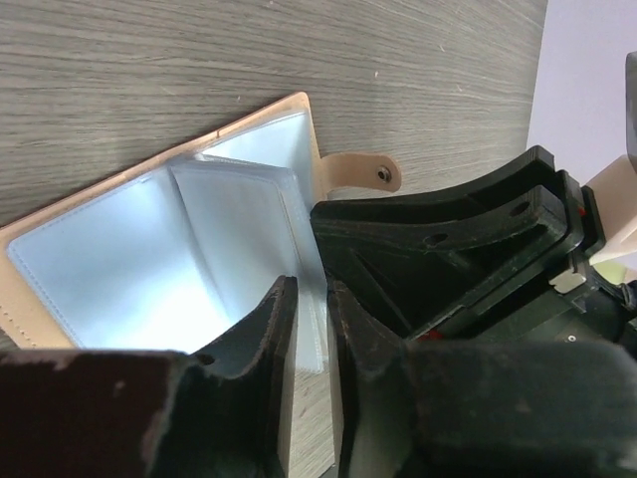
How far into the scene is the surface at (286, 207), counting from the camera?
(A) 6.9 centimeters (B) 24.6 centimeters (C) 13.1 centimeters (D) 3.7 centimeters
(C) 13.1 centimeters

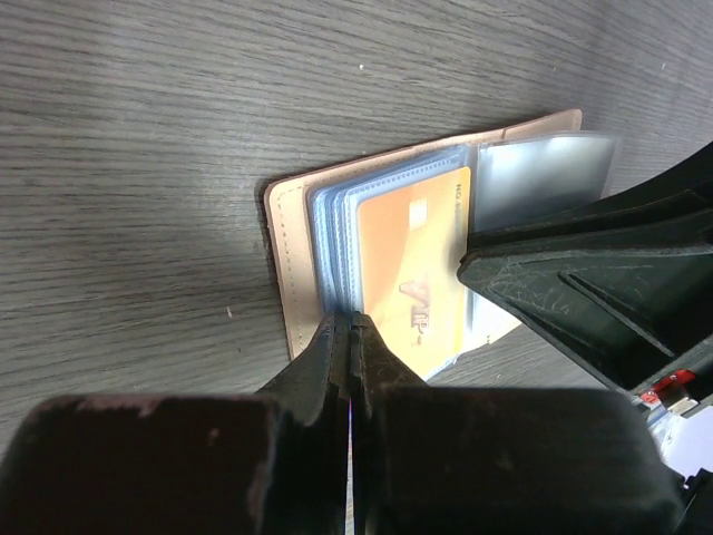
How far into the scene is the surface at (445, 213), counting from the camera?
(A) 16.0 centimeters (B) 28.0 centimeters (C) 9.1 centimeters (D) 49.2 centimeters
(A) 16.0 centimeters

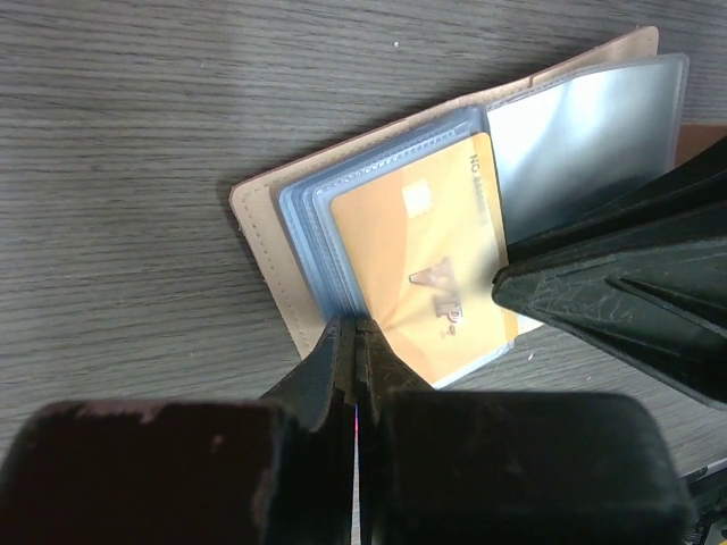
How far into the scene is the surface at (658, 78), counting from the camera?
(A) 3.5 centimeters (B) 7.5 centimeters (C) 15.7 centimeters
(C) 15.7 centimeters

